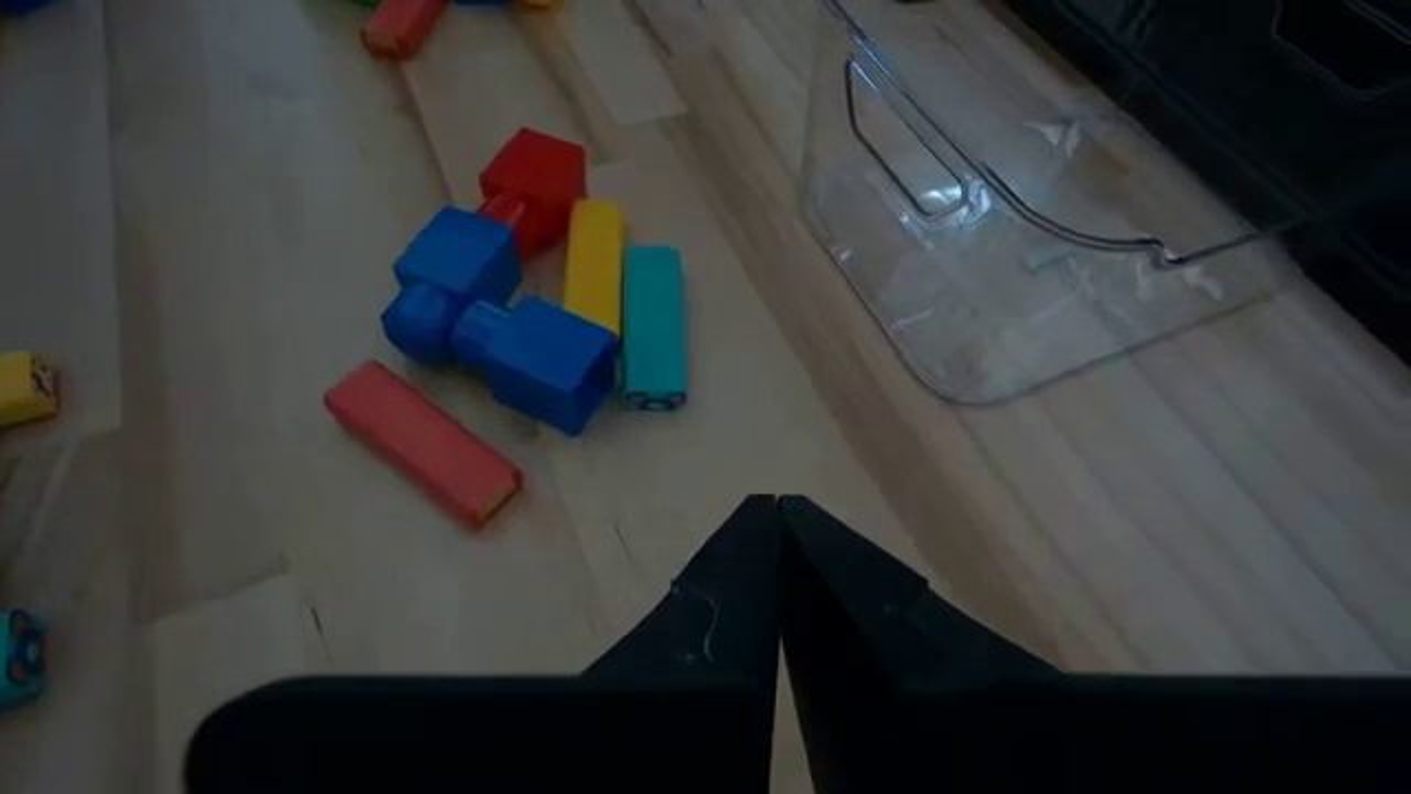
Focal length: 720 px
Q1. Imagine arms parked at each side of the frame. Which arm, right or left, would need to stretch less to reach the long red block at <453, 464>?
a. right
b. left
A1. b. left

Q2. If the photo is revealed on screen with an upward wipe, which of the green block at <653, 279> or the long red block at <453, 464> shows up first?
a. the long red block
b. the green block
A2. a. the long red block

